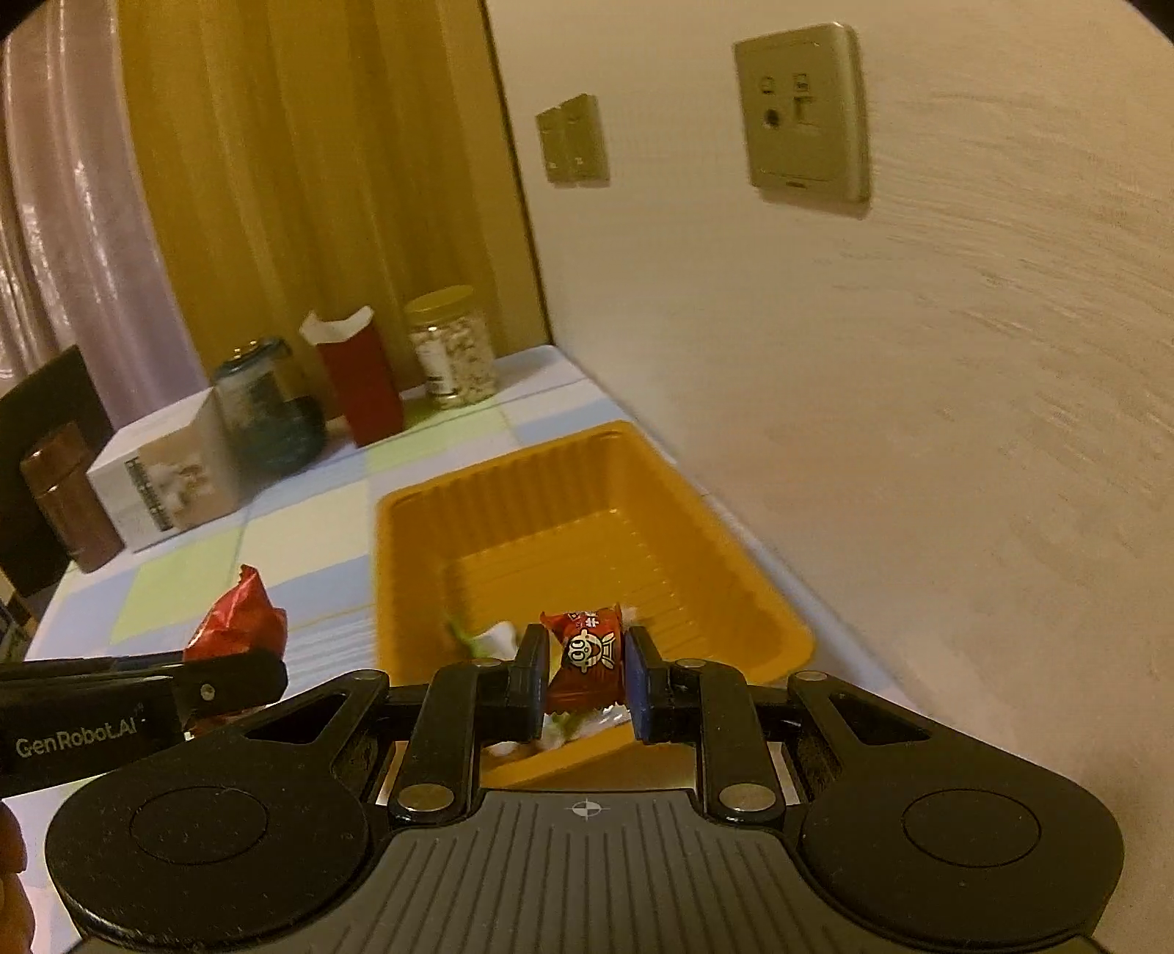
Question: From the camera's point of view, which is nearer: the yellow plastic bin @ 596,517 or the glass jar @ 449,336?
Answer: The yellow plastic bin

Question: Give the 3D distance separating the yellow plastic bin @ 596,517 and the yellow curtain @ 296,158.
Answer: 0.611m

